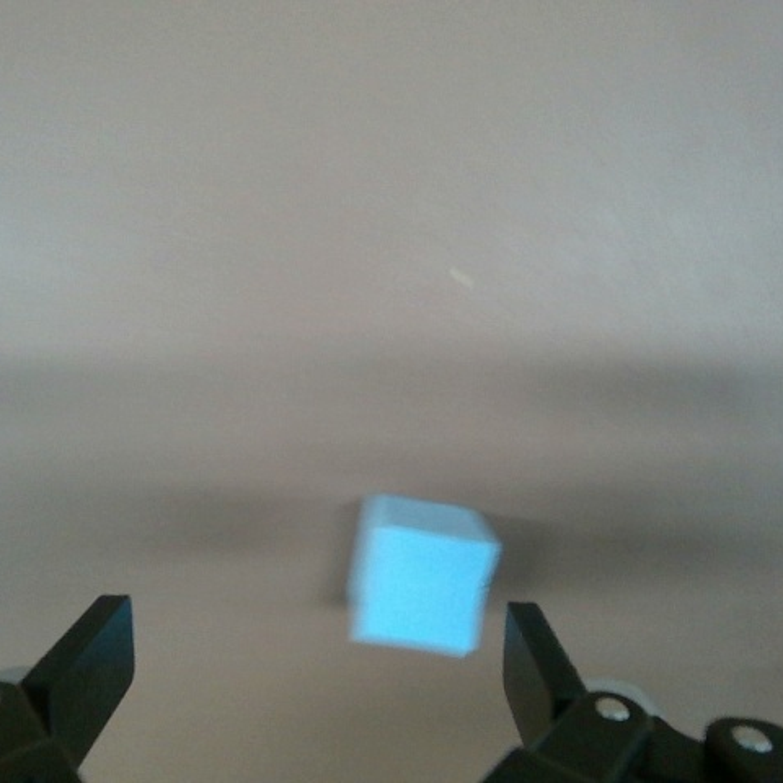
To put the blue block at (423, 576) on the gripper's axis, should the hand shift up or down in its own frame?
It's down.
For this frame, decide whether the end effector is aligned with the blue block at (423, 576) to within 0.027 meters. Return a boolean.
False
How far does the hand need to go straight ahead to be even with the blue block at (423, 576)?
Around 0.14 meters forward.
